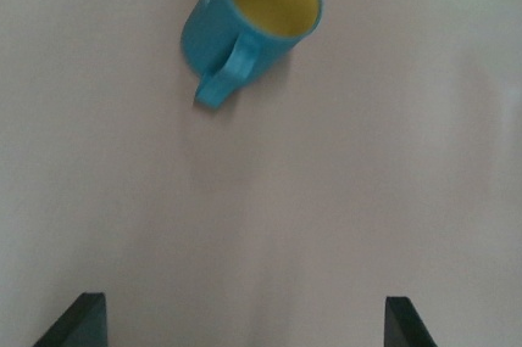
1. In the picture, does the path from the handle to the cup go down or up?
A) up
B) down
A
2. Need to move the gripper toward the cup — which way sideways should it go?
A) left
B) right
A
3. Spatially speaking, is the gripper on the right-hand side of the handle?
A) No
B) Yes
B
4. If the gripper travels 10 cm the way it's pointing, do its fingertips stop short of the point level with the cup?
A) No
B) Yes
B
